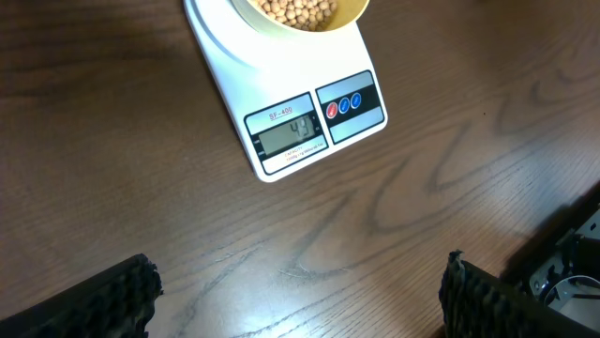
What horizontal-and-vertical displacement aligns the gripper with the scale seen at [298, 87]? 0.4 cm to the left; 1.7 cm up
gripper to the bowl seen at [272, 26] move?? left right up down fwd back 2.1 cm to the left; 6.8 cm up; 16.4 cm forward
Fingertips: closer than 10 cm to the display seen at [288, 134]? no
Along the tool's pointing axis, how far past the tip is the scale seen at [298, 87]? 20.8 cm
